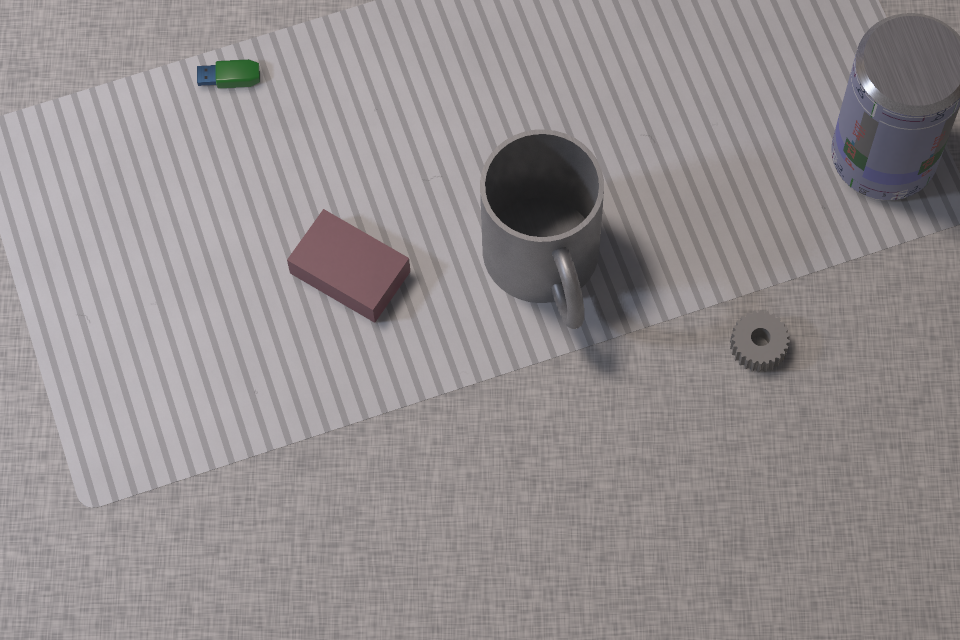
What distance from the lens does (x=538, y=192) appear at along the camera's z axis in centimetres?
143.7

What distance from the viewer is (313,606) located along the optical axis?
1.354 meters

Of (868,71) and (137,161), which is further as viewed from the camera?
(137,161)

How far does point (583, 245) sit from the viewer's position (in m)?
1.366

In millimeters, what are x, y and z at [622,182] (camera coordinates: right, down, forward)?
(88, -85, 1452)

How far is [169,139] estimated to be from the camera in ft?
4.816

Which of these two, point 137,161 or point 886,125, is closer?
point 886,125

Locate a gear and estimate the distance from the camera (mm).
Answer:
[763, 330], 1402 mm

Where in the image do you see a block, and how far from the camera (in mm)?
[349,265], 1411 mm

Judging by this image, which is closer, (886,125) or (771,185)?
(886,125)

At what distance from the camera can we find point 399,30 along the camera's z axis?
1494 mm

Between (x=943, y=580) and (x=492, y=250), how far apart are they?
1.059ft

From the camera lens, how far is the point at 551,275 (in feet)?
4.543

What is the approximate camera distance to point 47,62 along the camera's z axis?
1491mm

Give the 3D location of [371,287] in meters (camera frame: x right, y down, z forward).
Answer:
(-0.065, -0.019, 1.406)

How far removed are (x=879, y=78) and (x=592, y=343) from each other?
0.232 meters

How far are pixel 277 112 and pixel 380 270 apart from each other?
0.137 metres

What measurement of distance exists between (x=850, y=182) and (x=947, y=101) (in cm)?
11.7

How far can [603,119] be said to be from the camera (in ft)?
4.818
